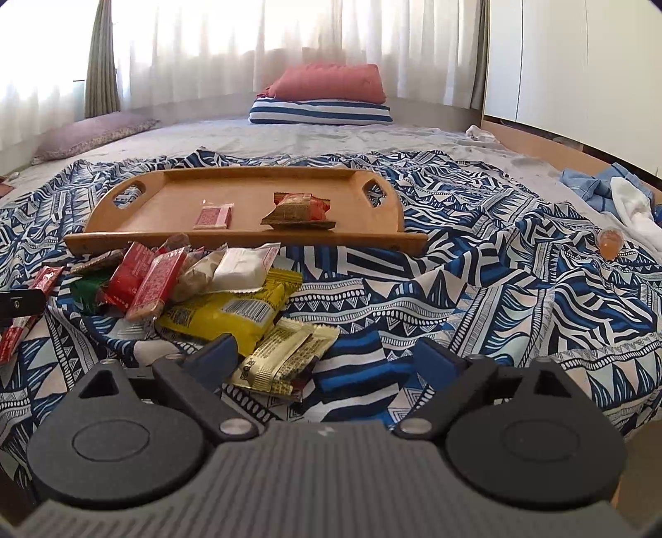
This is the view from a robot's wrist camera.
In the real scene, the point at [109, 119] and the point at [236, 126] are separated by 31.5 inches, point to point.
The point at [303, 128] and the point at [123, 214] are 33.9 inches apart.
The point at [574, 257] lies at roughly 11.9 inches from the camera.
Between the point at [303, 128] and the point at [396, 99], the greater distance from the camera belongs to the point at [396, 99].
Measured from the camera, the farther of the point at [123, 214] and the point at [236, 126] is the point at [236, 126].
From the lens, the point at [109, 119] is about 48.4 inches away.
